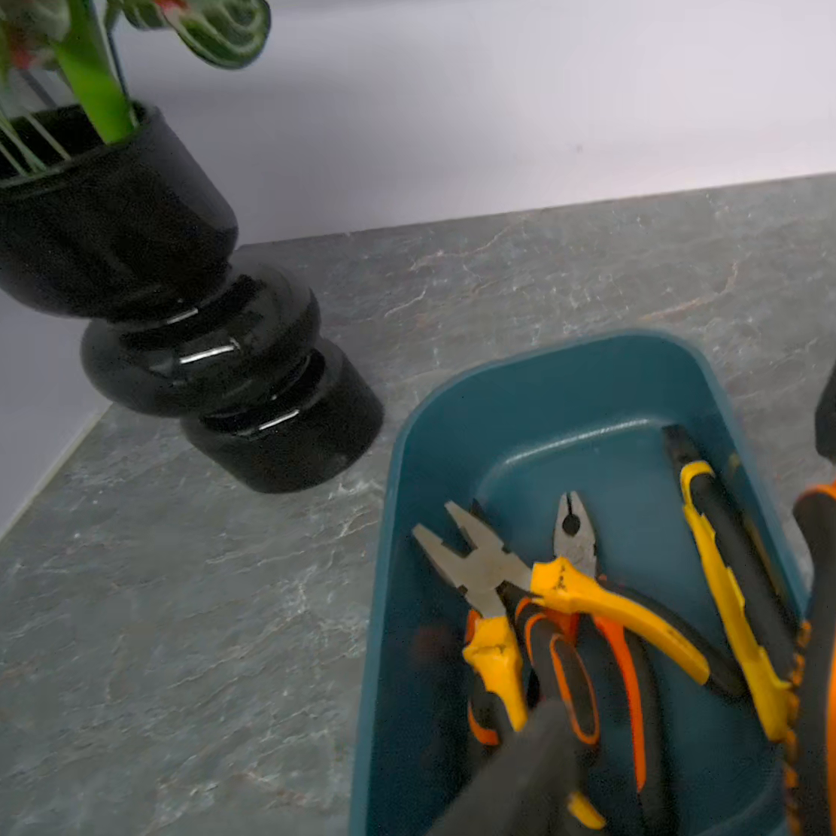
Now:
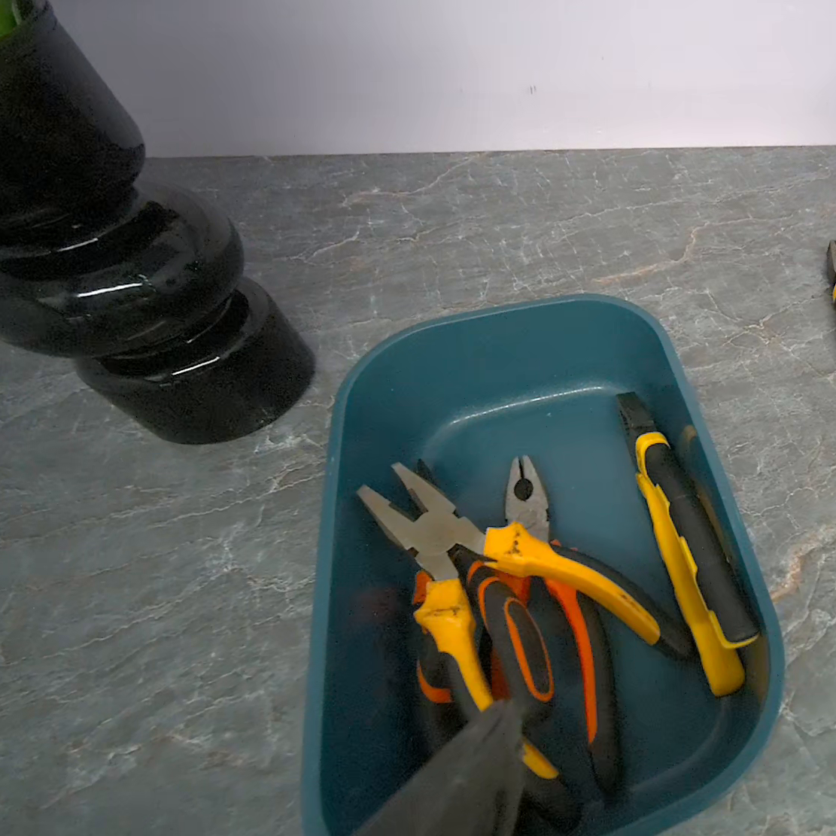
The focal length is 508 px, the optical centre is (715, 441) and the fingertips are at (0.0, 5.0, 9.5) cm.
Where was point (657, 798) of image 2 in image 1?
out of view
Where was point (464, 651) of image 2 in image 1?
[510, 690]
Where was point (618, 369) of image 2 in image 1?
[662, 402]
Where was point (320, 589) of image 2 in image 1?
[375, 628]
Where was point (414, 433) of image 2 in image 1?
[468, 473]
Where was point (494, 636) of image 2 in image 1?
[540, 676]
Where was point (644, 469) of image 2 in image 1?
[690, 499]
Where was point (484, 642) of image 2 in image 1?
[531, 681]
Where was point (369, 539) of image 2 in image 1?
[422, 578]
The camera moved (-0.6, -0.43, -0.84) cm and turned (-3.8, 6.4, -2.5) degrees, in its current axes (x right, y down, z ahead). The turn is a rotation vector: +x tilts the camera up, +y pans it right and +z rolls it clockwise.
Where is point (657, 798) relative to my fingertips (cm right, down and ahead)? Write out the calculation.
Same point in image 1: out of view, so can't triangulate
Depth by eye ~ 21.4 cm
Right of the camera ~ -2.5 cm
Down from the camera ~ 14.1 cm
From the fingertips = (right, down, depth) - fingertips = (-2.5, 14.1, 21.4) - (0.0, 5.0, 9.5) = (-2.5, 9.1, 11.9) cm
Would the fingertips close on that exact spot? no
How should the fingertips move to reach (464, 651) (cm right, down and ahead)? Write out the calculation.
Same point in image 1: (510, 690)
Lens distortion: small
Without the rotation = (510, 690) rotated by (3.8, -6.4, 2.5) degrees = (438, 651)
Disparity in x = 438 - 464 = -26 px
Pixels from centre = 438 - 715 = -277 px
Depth = (focal length * move right - pixels from centre * move ahead) / disparity = (508 * (-0.6) - (-277) * (-0.84)) / (-26) = (-304.8 - 232.68) / (-26) = -537.48 / (-26) = 20.7 cm
Right of the camera ~ -10.2 cm
Down from the camera ~ 8.0 cm
From the fingertips = (right, down, depth) - fingertips = (-10.2, 8.0, 20.7) - (0.0, 5.0, 9.5) = (-10.2, 3.0, 11.2) cm
Would the fingertips close on that exact spot? no
